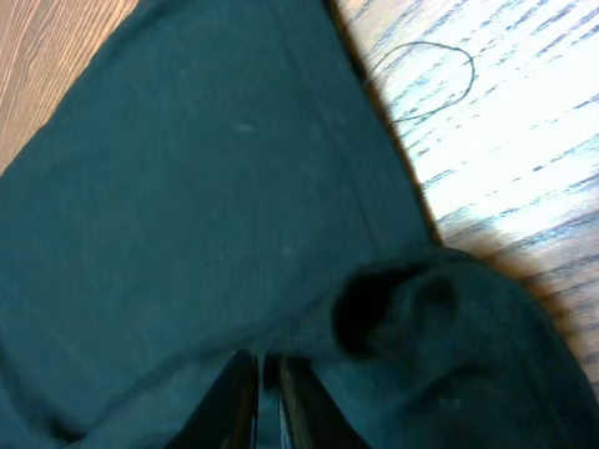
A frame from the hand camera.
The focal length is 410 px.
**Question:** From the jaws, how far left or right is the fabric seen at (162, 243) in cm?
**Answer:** Left: 5.2 cm.

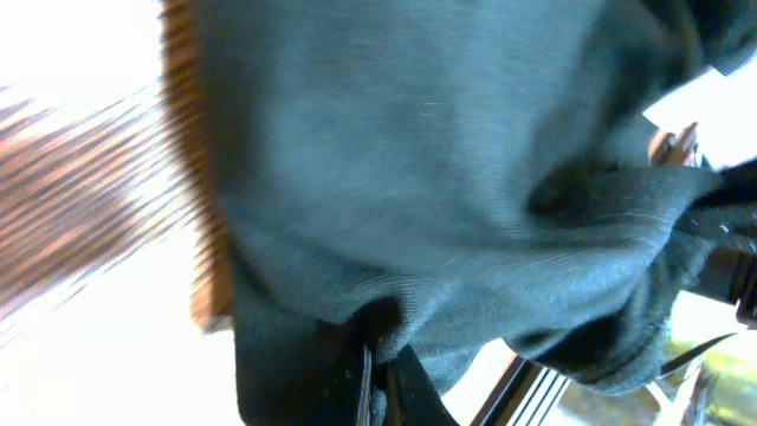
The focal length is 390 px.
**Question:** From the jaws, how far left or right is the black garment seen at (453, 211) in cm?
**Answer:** Right: 2.8 cm.

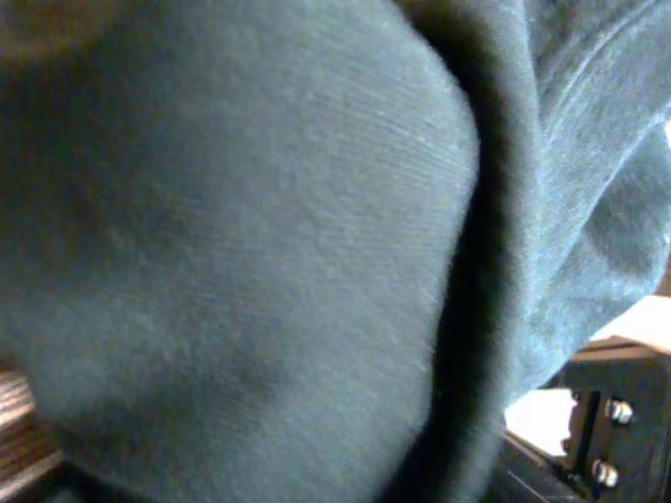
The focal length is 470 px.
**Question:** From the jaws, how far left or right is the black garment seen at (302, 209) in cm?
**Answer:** Right: 0.3 cm.

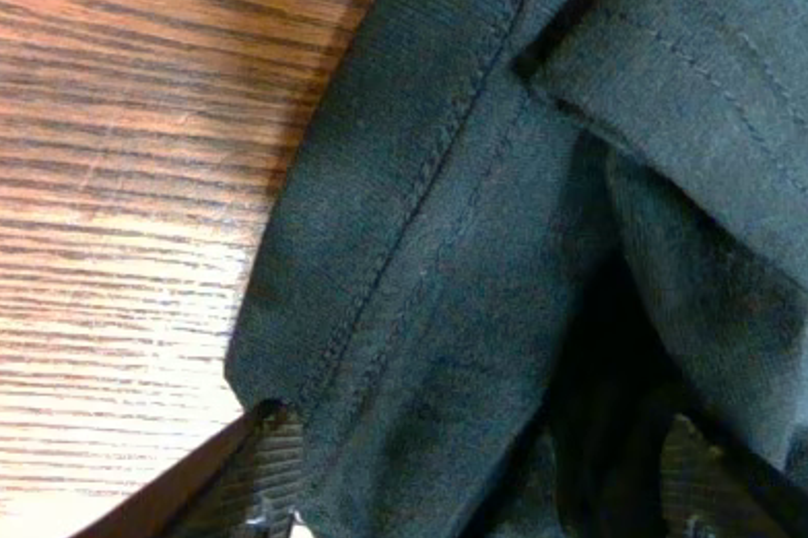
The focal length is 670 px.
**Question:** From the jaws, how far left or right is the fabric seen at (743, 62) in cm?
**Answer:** Right: 3.7 cm.

